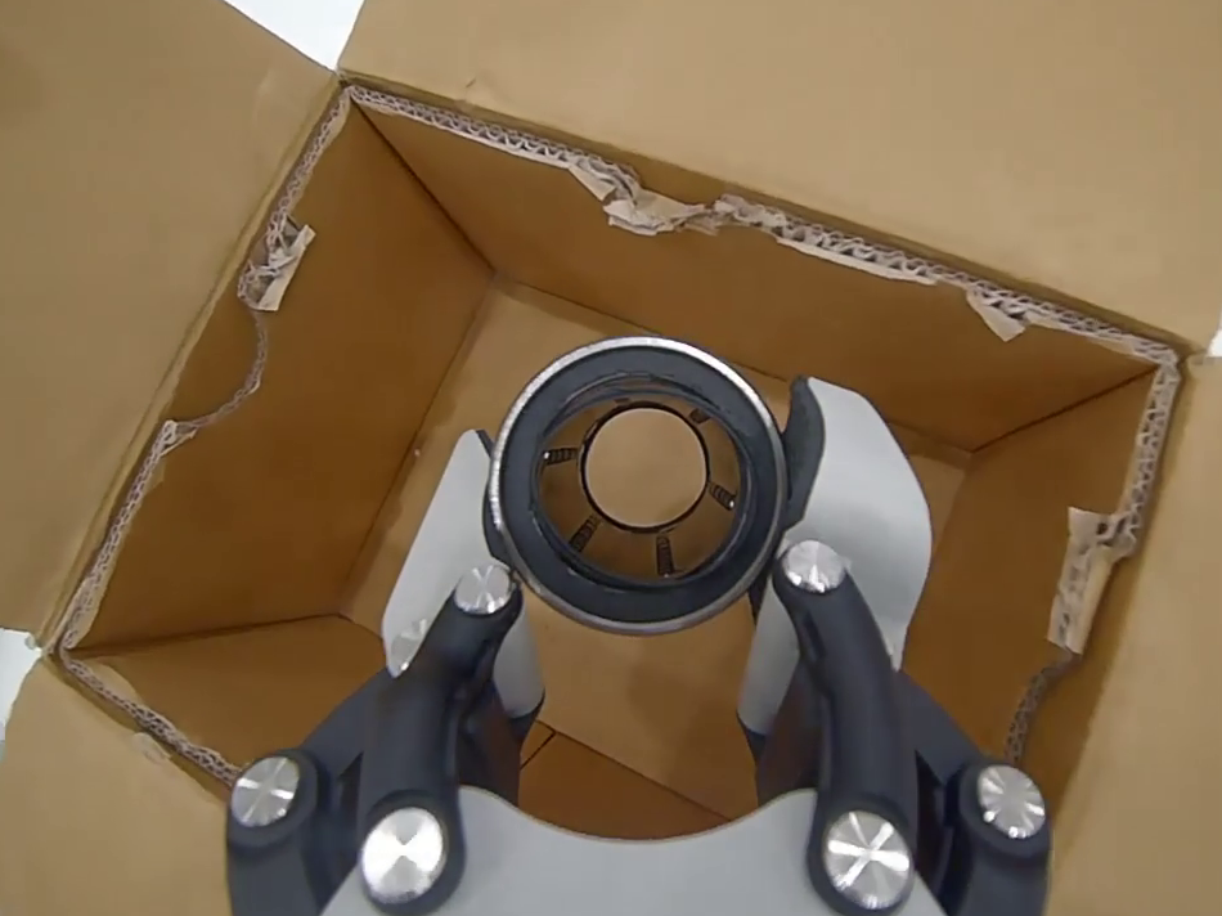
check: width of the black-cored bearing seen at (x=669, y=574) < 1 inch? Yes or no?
no
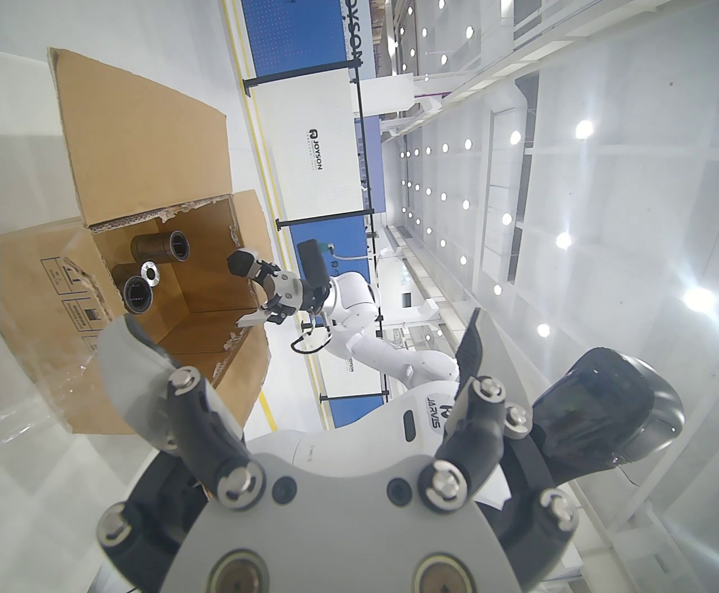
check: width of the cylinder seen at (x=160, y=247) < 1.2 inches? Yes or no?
no
